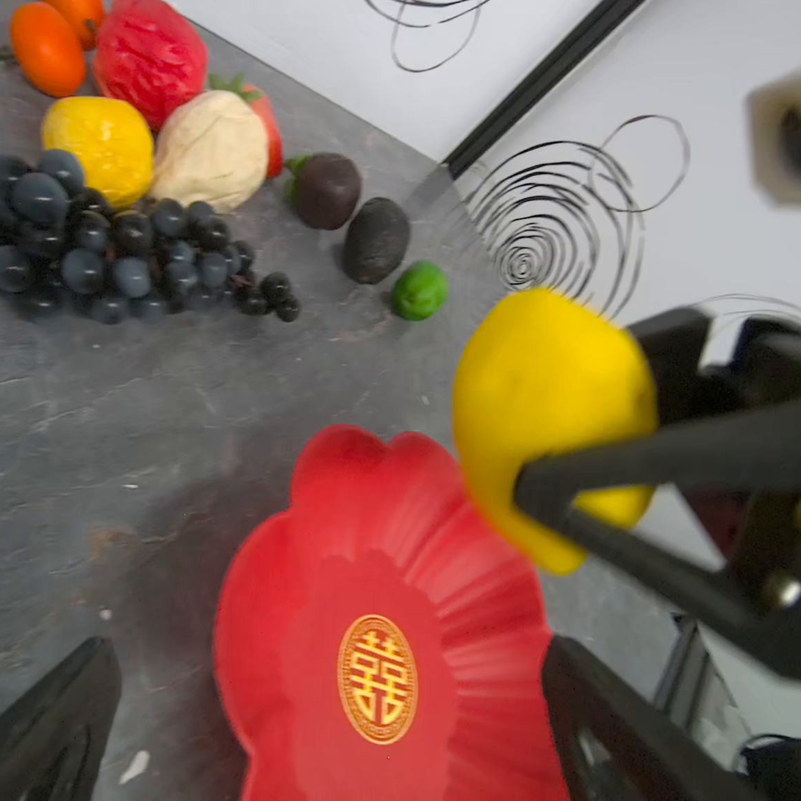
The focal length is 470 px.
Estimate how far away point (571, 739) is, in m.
0.084
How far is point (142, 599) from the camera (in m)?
0.206
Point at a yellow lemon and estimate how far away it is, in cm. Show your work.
Location: (550, 410)
Endpoints: (489, 520), (599, 316)
Apparent size = sqrt((599 - 489)^2 + (520 - 316)^2) = 232 px
Actual size ≈ 7.1 cm
Depth = focal length * actual size / apparent size = 470 * 7.1 / 232 = 14.4 cm
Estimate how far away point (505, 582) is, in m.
0.318
